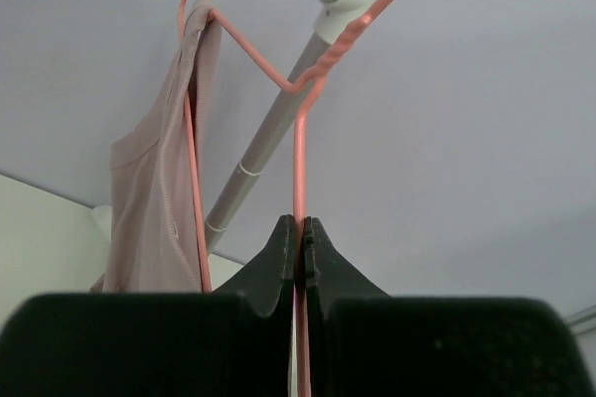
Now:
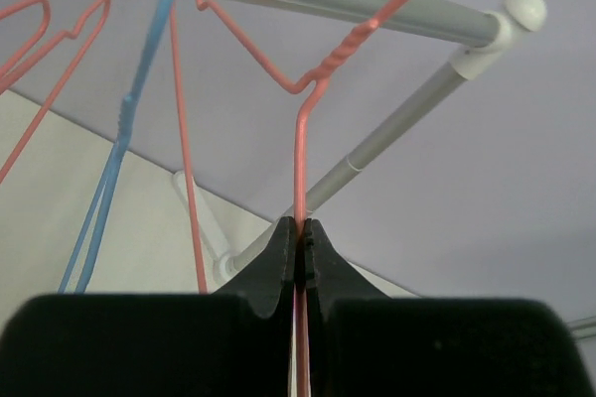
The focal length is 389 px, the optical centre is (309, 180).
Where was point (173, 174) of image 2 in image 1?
[91, 209]
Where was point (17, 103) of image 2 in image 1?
out of view
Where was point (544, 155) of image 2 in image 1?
[477, 143]
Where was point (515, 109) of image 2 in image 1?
[435, 96]
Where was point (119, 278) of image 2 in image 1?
hidden
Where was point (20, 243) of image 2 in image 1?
out of view
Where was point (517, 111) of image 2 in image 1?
[437, 98]
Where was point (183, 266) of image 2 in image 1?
hidden
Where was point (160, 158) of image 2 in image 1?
[77, 194]
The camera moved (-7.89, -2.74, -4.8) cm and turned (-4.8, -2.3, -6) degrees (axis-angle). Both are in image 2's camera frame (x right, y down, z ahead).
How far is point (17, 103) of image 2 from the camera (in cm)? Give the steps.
Match in image 1: out of view, so can't triangulate
Depth ~ 59.2 cm
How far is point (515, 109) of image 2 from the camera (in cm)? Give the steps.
Match in image 1: (435, 96)
Lens distortion: small
Without the rotation = (435, 96) rotated by (4.8, 2.3, 6) degrees = (465, 75)
Disparity in x = 465 - 515 = -50 px
Pixels from centre = 465 - 309 = 156 px
Depth = (focal length * move right - pixels from centre * move ahead) / disparity = (389 * (-7.89) - 156 * (-4.8)) / (-50) = (-3069.21 - (-748.8)) / (-50) = -2320.41 / (-50) = 46.4 cm
